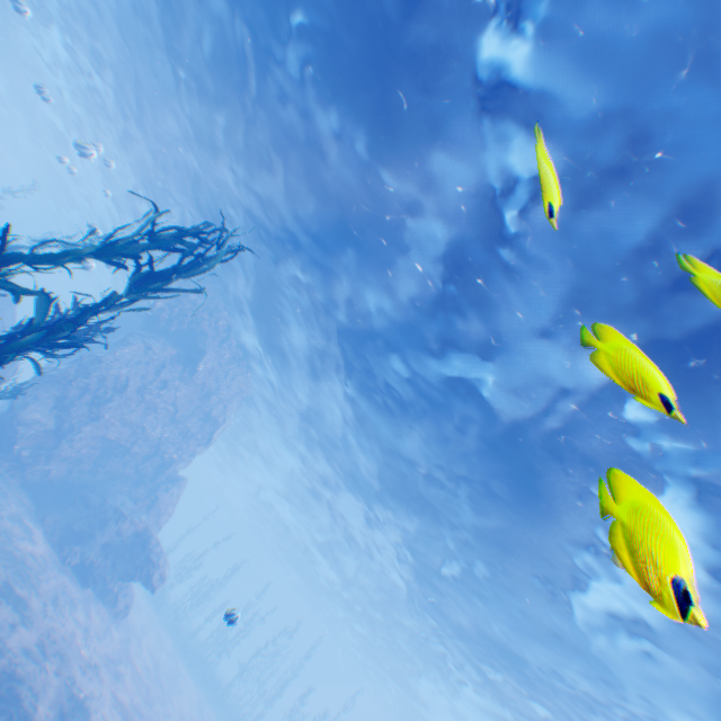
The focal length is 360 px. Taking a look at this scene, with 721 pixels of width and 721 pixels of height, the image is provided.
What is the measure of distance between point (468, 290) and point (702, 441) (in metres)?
6.35

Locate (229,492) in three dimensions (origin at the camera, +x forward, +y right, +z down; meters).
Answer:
(57.69, -21.00, 21.18)

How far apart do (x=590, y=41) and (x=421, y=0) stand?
3784 mm

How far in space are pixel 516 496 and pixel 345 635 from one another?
1825 inches

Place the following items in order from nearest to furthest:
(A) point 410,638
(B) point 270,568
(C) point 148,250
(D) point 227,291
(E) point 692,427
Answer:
(C) point 148,250, (E) point 692,427, (D) point 227,291, (A) point 410,638, (B) point 270,568

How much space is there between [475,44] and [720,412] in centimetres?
923

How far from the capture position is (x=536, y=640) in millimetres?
16328

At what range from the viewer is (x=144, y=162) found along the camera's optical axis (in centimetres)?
2147

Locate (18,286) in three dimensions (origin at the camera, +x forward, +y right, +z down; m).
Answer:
(5.59, -5.31, -1.14)

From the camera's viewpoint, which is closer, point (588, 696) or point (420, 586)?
point (588, 696)

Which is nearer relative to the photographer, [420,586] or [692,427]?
[692,427]

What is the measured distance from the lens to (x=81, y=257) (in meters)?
5.75

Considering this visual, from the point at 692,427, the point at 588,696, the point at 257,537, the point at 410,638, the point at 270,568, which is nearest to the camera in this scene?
the point at 692,427

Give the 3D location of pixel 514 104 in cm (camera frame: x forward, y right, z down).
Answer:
(752, 321, -535)

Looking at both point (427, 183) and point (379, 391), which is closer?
point (427, 183)

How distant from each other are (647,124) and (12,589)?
61.0 feet

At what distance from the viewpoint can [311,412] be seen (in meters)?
21.7

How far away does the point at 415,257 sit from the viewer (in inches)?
437

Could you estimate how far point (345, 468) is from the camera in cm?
2205

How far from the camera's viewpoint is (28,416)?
15.8m

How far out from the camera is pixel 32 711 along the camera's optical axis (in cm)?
773

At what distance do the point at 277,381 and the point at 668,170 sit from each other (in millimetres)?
20327

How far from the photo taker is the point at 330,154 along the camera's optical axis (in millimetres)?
11500
